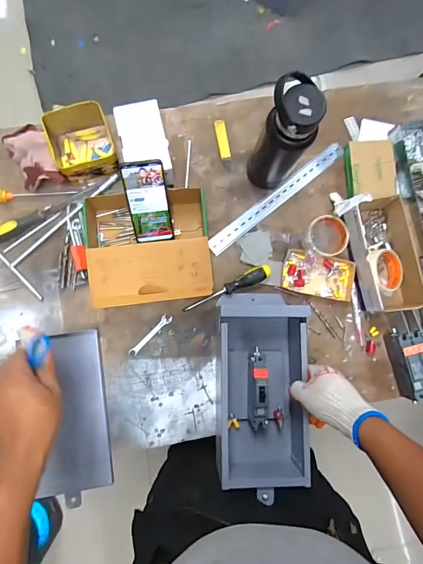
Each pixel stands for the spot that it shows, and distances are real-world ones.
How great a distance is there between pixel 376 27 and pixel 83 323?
5.820ft

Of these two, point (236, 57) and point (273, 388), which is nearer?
point (273, 388)

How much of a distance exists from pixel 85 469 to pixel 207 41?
169.1cm

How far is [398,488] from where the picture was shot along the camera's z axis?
41.7 centimetres

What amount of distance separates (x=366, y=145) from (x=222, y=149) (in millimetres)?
309

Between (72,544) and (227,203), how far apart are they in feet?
4.39

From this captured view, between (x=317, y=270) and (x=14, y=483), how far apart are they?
616 mm

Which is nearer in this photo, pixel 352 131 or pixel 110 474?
pixel 110 474

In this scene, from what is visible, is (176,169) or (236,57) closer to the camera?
(176,169)

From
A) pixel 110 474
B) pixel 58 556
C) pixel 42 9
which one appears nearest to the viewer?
pixel 110 474

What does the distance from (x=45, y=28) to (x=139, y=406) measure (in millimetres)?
1568

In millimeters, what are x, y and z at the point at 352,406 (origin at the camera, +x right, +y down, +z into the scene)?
(207, 183, 500)

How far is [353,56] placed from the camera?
1537 mm

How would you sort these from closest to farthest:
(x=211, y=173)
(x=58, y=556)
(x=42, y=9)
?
(x=211, y=173)
(x=58, y=556)
(x=42, y=9)

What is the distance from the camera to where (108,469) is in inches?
24.83

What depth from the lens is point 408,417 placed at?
1388 mm

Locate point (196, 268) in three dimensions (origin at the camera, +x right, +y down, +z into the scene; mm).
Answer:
(-28, -25, 623)

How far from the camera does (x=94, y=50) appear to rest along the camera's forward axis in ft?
4.68

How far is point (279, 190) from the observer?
0.73m

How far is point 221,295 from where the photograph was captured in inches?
27.96

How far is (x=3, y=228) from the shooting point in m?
0.64

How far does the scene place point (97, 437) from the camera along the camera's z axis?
637 millimetres

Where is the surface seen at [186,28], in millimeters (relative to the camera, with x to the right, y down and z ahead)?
(-113, -1152, 1481)
